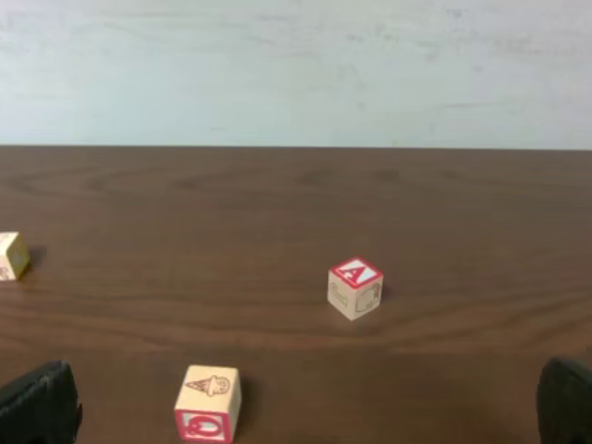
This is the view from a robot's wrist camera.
The left/right displacement of the block @ <208, 402> relative to the tool tip is 50mm left.
Judging by the wrist camera, the tool tip reaches alignment with the block @ <208, 402> by moving down.
Looking down the gripper's axis, the fingertips are behind the block @ <208, 402> by 121mm.
